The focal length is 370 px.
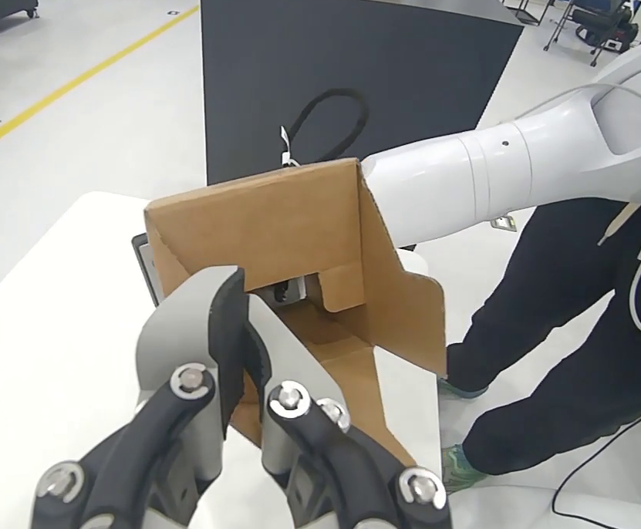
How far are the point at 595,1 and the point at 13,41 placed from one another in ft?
20.271

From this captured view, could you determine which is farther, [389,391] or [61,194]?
[61,194]

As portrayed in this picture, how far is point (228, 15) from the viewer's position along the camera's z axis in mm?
903

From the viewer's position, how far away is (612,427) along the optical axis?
2.349 ft

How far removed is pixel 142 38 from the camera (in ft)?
10.480

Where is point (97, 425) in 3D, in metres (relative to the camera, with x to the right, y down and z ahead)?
(-0.234, 0.171, 0.340)

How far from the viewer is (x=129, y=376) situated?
38.6 centimetres

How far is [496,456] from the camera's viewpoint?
3.012ft

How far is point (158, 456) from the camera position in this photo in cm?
7.1

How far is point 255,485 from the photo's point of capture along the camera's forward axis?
1.109 feet

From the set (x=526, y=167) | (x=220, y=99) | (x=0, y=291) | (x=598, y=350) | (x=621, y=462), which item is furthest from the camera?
(x=621, y=462)

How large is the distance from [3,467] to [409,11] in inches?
42.31

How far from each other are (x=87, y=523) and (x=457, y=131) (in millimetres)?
1106

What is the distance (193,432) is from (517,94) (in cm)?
392.6

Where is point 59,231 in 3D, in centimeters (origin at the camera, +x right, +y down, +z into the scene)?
(-40.5, -5.7, 51.4)

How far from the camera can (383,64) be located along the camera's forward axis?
3.102ft

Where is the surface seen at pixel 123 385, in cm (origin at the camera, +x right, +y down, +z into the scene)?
(-22.1, 13.7, 37.7)

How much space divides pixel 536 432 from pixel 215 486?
730 mm

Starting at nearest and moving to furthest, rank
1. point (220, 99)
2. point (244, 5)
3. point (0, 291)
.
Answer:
point (0, 291), point (244, 5), point (220, 99)

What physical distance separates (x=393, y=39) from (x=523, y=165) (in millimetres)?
691

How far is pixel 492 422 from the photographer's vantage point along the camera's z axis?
0.929 m

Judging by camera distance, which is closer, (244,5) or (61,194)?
(244,5)

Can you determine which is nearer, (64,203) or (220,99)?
(220,99)
